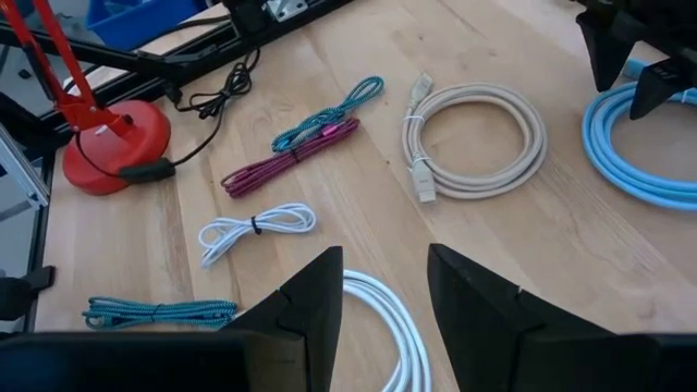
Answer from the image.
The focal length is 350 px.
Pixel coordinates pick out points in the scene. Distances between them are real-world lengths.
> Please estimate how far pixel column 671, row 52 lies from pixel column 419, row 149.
around 19.8 cm
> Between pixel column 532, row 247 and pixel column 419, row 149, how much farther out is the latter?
around 6.3 cm
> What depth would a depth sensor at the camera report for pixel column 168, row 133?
around 47.5 cm
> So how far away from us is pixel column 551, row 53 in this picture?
around 39.0 cm
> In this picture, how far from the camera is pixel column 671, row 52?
around 24.8 cm
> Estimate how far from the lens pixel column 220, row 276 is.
around 35.1 cm
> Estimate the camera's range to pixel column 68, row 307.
around 37.7 cm
